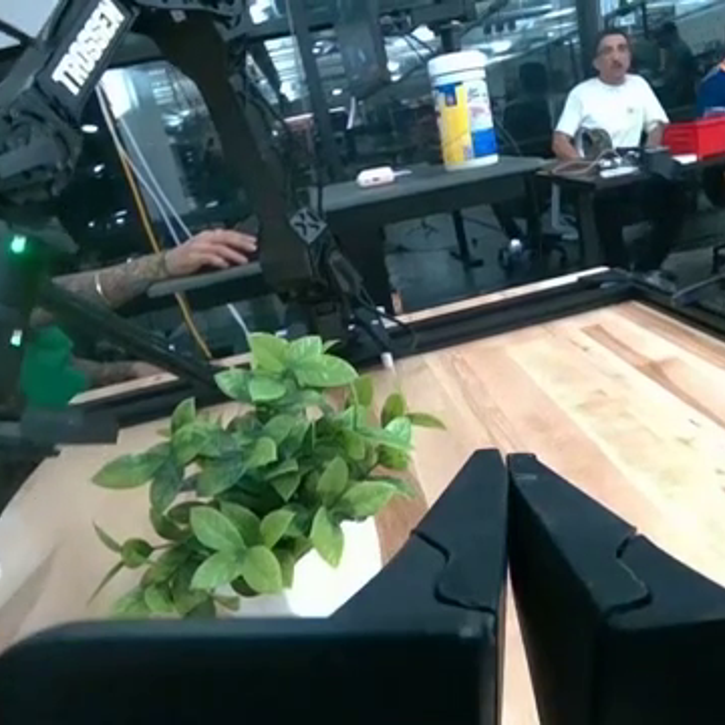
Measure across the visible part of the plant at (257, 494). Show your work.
True size: about 8.3 cm
Endpoints: (179, 406), (307, 550)
Size in the image = sqrt((307 - 179)^2 + (550 - 406)^2) = 193 px
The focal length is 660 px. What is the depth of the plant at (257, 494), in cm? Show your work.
Distance = focal length * true size / size in the image = 660 * 8.3 / 193 = 28.4 cm
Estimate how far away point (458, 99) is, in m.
1.238
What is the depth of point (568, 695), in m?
0.071
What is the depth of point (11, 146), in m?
0.394
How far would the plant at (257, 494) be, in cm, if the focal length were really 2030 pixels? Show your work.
Distance = focal length * true size / size in the image = 2030 * 8.3 / 193 = 87.3 cm
